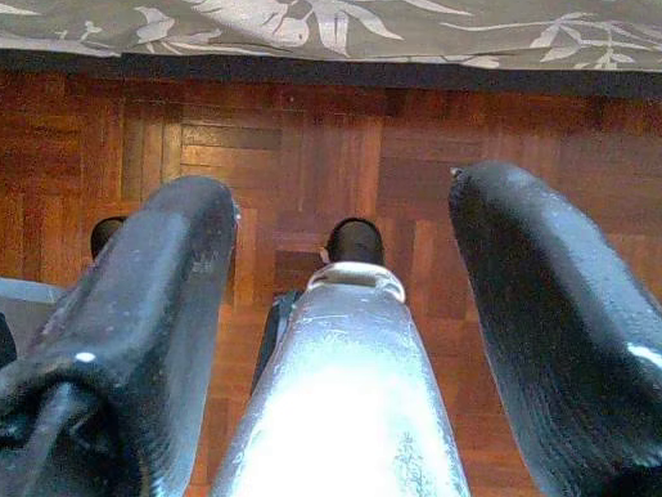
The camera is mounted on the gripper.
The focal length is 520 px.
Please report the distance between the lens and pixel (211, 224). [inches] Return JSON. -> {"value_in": 3.2}
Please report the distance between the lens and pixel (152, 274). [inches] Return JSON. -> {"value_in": 2.4}
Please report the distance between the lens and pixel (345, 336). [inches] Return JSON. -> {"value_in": 7.4}
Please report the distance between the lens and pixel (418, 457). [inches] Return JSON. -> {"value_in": 5.3}
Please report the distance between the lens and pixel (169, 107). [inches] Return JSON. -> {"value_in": 25.7}
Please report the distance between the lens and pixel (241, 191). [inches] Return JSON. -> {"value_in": 26.4}
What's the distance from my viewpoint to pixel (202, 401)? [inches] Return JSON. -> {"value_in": 3.1}
